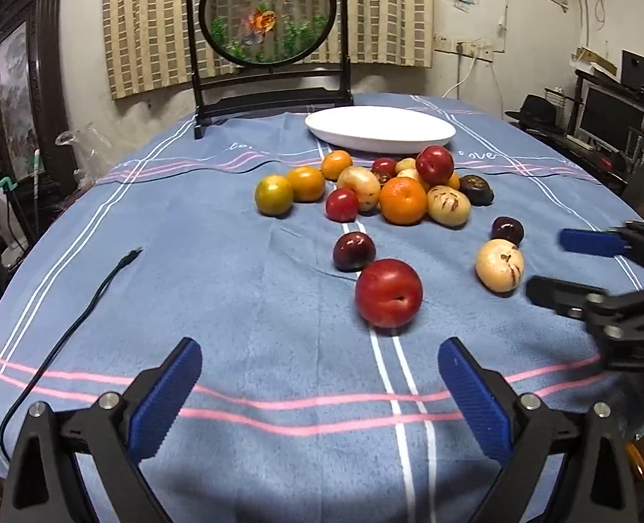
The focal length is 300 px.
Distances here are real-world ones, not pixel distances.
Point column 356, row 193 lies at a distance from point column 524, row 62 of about 161 centimetres.
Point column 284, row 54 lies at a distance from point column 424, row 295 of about 60 centimetres.
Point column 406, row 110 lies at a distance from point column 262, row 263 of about 48 centimetres.
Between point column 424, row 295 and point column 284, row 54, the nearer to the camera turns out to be point column 424, row 295.
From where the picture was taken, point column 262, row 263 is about 22 centimetres away.
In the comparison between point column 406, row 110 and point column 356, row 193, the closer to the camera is point column 356, row 193.
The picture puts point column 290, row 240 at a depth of 25 centimetres.
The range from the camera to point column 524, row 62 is 101 centimetres.
